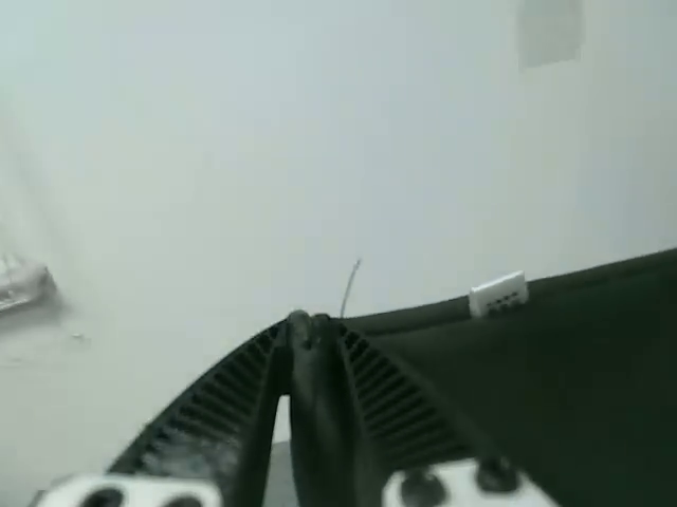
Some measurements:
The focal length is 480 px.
the spot at pixel (164, 271) depth from viewpoint (cm) = 52
camera-to-spot at pixel (116, 91) distance (cm) = 46
measured distance the spot at pixel (386, 164) to the spot at pixel (95, 408) (cm) = 44
straight-line distance the spot at pixel (116, 91) to the spot at pixel (511, 26) (cm) = 38
sensor-to-spot at pixel (620, 50) distance (cm) = 46
